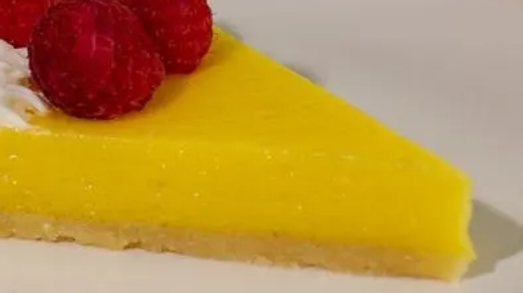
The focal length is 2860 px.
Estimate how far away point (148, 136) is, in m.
0.513
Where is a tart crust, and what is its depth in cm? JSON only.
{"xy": [149, 234], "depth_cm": 51.4}
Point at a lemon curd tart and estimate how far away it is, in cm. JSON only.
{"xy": [163, 162], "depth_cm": 51.4}
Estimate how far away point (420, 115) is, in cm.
53.5
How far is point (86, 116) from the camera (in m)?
0.515
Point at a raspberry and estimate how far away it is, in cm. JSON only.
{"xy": [93, 60], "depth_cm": 50.3}
